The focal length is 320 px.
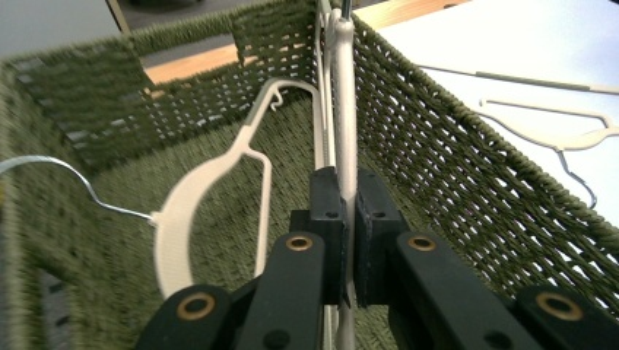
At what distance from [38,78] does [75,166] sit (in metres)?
0.073

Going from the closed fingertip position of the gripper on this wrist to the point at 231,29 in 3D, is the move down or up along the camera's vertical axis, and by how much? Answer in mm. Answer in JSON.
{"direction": "up", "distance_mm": 134}

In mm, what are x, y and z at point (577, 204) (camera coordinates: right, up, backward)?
(142, -16, -167)

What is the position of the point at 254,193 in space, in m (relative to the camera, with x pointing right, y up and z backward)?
(-0.051, -0.017, -0.296)

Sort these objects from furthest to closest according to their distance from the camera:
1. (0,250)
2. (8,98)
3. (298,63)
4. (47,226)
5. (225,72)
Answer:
(298,63)
(225,72)
(8,98)
(47,226)
(0,250)

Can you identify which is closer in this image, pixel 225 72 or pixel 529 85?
pixel 225 72

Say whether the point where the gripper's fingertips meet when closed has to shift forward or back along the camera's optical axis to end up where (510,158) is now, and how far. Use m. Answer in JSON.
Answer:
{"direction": "forward", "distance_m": 0.075}

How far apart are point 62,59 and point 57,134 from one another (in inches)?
2.37

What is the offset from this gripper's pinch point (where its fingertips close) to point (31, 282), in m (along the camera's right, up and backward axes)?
(-0.132, -0.040, -0.025)

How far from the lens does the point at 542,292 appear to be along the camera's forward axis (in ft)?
0.199

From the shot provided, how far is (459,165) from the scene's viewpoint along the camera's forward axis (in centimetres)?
22.8

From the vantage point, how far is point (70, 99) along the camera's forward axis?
9.69 inches

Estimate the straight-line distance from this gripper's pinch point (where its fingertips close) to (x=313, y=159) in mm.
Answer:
212

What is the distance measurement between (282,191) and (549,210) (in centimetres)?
20.2

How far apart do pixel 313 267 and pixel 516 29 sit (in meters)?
0.598

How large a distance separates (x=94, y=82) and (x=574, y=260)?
35.0 centimetres

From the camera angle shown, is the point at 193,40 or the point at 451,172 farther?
the point at 193,40

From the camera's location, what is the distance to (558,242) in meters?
0.186

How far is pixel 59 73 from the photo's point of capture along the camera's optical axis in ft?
0.755

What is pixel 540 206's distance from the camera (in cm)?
18.6

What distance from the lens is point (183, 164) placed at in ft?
1.010

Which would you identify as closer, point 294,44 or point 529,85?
point 294,44

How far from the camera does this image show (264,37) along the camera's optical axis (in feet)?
0.983

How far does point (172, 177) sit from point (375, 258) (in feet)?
0.871

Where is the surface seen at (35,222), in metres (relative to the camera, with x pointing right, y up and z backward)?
(-0.143, -0.025, -0.164)

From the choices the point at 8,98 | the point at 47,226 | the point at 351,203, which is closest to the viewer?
the point at 351,203

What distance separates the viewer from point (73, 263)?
187 mm
